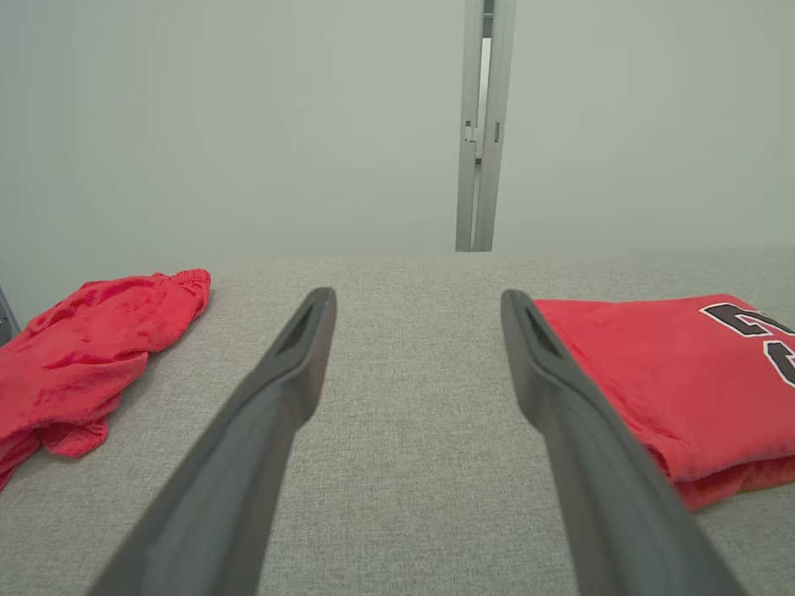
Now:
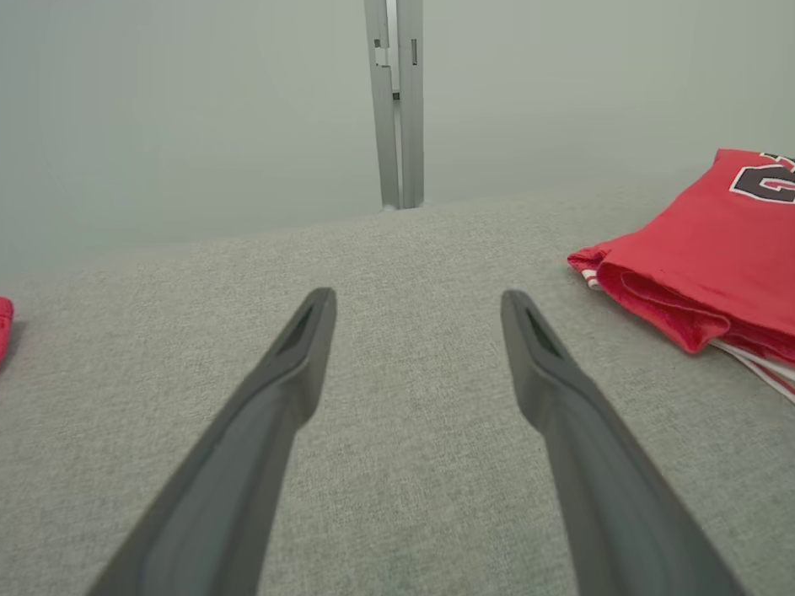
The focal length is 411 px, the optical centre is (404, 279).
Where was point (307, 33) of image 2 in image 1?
[414, 112]
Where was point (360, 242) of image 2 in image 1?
[440, 268]
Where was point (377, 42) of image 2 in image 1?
[468, 123]
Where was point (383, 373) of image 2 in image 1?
[450, 345]
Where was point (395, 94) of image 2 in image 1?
[478, 160]
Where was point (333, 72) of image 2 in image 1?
[430, 142]
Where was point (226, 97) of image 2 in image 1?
[346, 154]
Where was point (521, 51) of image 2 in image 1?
[588, 135]
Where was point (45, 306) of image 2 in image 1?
[224, 282]
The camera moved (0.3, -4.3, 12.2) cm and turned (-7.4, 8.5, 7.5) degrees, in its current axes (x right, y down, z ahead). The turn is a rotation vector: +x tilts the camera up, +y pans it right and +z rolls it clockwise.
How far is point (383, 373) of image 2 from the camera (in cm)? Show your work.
Same point in image 1: (450, 345)
Lens distortion: small
Corrected for the turn = (450, 345) rotated by (7.4, -8.5, -7.5) degrees = (393, 289)
Disparity in y = 289 - 373 = -84 px
Pixels from centre = 289 - 279 = 10 px
Depth = (focal length * move down - pixels from centre * move ahead) / disparity = (411 * (-4.3) - 10 * 12.2) / (-84) = (-1767.3 - 122) / (-84) = -1889.3 / (-84) = 22.5 cm
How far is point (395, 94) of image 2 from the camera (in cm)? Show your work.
Same point in image 1: (478, 160)
Lens distortion: small
Corrected for the turn = (478, 160) rotated by (7.4, -8.5, -7.5) degrees = (398, 97)
Disparity in x = 398 - 395 = 3 px, too small to triangulate
Estimated depth: about 65.1 cm
